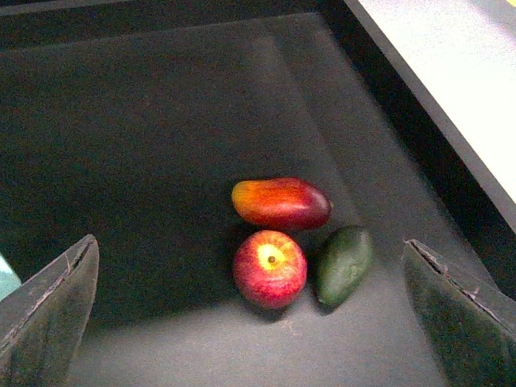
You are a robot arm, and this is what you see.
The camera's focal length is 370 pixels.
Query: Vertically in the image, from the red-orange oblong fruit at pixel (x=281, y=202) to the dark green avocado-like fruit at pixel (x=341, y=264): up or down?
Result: Down.
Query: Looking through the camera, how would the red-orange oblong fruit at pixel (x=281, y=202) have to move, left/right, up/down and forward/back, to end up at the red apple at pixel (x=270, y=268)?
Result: 2.3 centimetres to the left, 6.3 centimetres down and 6.6 centimetres back.
